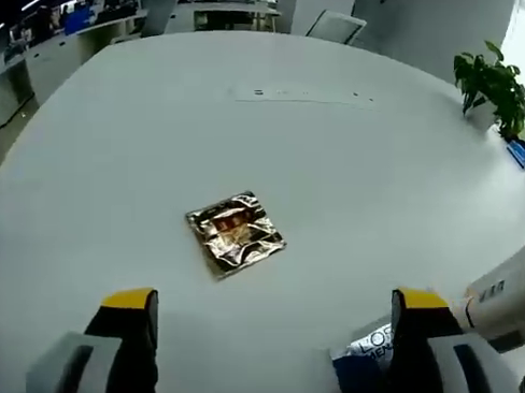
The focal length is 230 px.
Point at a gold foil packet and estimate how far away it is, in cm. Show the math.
Position in the image: (235, 229)
Endpoints: (203, 248), (266, 214)
Size in the image = sqrt((266 - 203)**2 + (248 - 214)**2) = 72 px
Physical size ~ 5.9 cm
Distance from the camera = focal length * physical size / size in the image = 230 * 5.9 / 72 = 18.8 cm
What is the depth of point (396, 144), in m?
0.309
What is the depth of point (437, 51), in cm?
159.0
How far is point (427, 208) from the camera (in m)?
0.228
